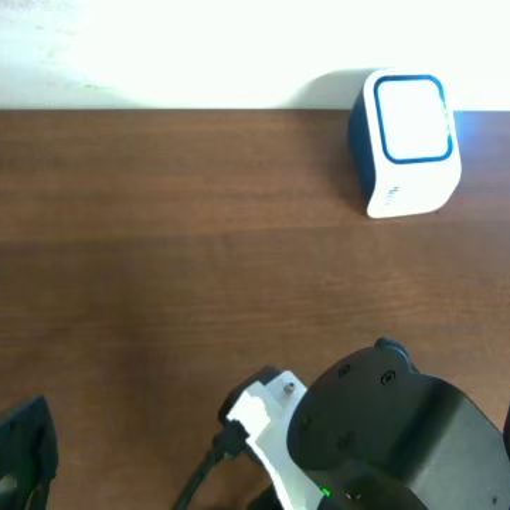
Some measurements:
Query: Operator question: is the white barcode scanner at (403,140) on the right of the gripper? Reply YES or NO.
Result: YES
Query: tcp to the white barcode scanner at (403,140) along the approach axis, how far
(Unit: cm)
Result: 37.5 cm
